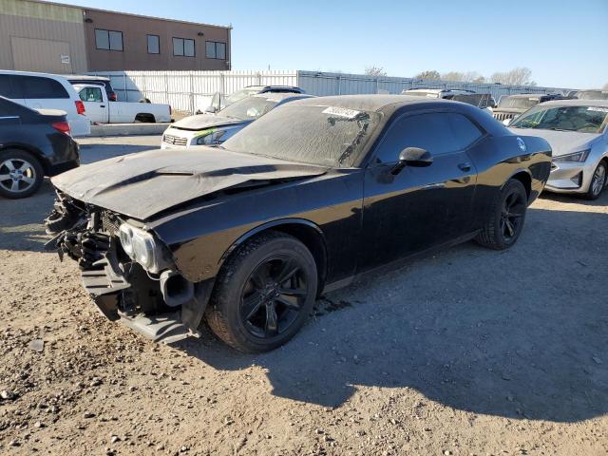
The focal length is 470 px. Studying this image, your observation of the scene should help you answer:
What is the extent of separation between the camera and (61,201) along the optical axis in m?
3.67

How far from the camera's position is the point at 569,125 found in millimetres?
8602

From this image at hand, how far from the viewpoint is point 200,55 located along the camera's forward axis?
42.6 metres

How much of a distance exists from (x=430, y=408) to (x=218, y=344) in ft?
4.83

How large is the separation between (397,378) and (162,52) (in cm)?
4262

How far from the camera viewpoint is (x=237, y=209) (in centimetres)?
292

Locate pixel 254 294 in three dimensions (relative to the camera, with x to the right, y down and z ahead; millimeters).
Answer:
(-330, 443, 3145)

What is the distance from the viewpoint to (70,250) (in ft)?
11.2

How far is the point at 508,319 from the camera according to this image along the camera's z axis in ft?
12.7

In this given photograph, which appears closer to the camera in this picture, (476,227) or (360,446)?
(360,446)

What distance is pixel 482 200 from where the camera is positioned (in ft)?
15.8

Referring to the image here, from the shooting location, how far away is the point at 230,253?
9.45 feet

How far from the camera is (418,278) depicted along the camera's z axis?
4570 millimetres

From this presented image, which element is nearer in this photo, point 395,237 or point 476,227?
point 395,237

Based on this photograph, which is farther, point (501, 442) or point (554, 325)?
point (554, 325)

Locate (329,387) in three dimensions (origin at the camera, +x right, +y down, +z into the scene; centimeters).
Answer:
(15, 98, 291)

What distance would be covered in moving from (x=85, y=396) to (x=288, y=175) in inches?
73.5

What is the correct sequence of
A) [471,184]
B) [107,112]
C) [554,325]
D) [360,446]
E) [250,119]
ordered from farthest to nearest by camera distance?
[107,112]
[250,119]
[471,184]
[554,325]
[360,446]

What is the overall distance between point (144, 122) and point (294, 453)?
18.3m

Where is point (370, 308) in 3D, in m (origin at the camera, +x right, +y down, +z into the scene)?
(0.55, 0.66, 3.93)

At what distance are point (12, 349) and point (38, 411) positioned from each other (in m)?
0.75

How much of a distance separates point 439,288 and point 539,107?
264 inches

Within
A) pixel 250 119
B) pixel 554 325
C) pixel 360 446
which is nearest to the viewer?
pixel 360 446
